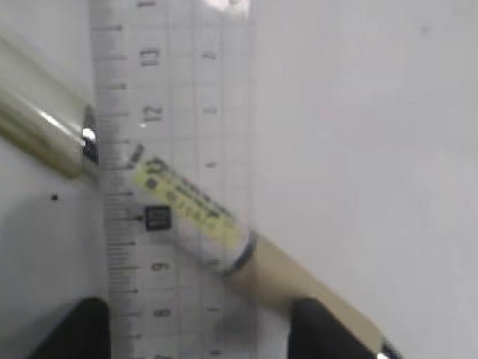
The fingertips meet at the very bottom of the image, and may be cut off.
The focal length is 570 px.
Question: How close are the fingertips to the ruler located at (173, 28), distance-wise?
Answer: ~0.064 meters

